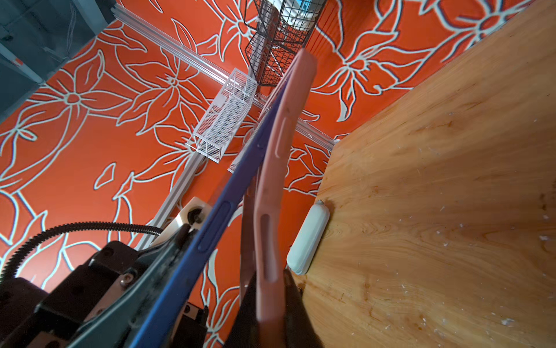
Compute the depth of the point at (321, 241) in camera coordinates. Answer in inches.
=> 20.3
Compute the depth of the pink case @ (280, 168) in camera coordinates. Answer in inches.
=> 3.0
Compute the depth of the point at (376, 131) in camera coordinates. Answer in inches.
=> 20.4
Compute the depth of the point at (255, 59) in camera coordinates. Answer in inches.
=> 23.5
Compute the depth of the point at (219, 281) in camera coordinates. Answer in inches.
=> 23.8
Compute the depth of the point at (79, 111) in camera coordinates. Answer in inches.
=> 24.2
